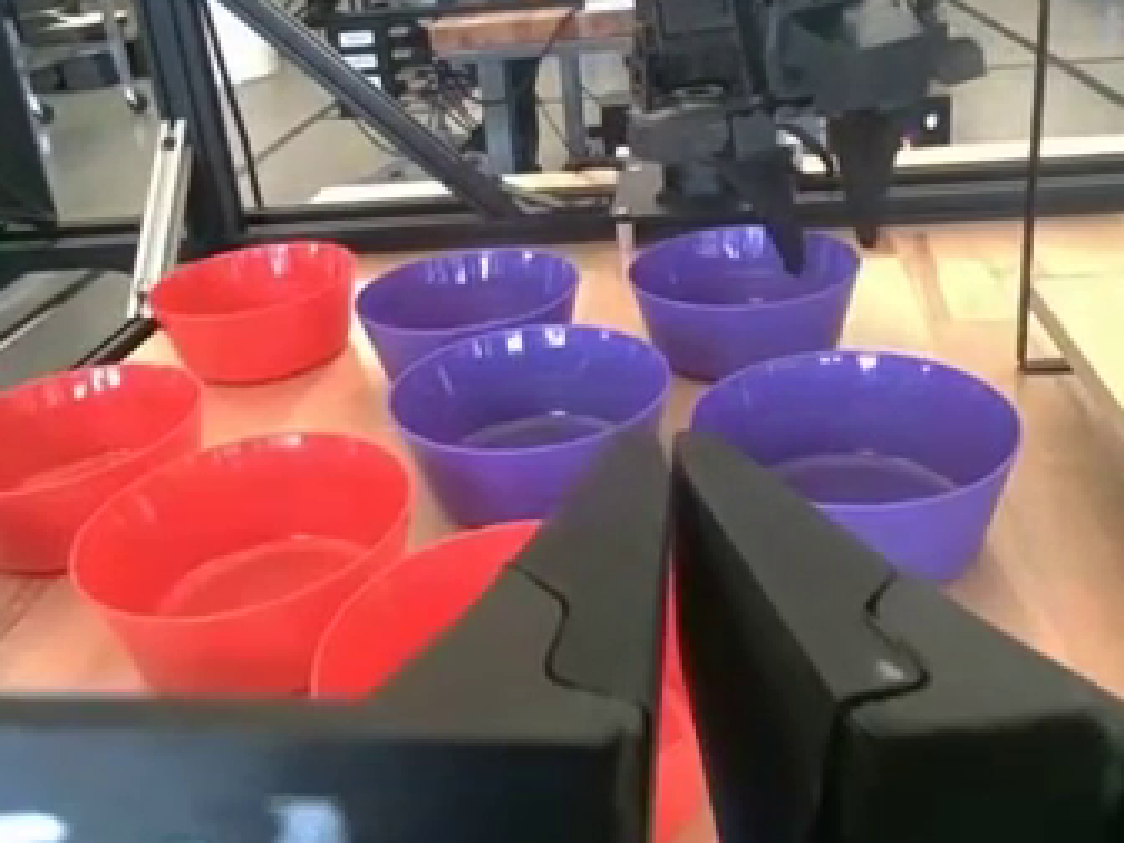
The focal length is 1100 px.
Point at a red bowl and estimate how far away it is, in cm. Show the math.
Location: (269, 319)
Endpoints: (165, 330), (350, 299)
Apparent span = sqrt((350 - 165)^2 + (330 - 299)^2) = 188 px
True span ≈ 11.8 cm
Depth = focal length * true span / apparent span = 1100 * 11.8 / 188 = 69.0 cm
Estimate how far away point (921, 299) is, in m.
0.725
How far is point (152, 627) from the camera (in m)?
0.402
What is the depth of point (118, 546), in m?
0.473
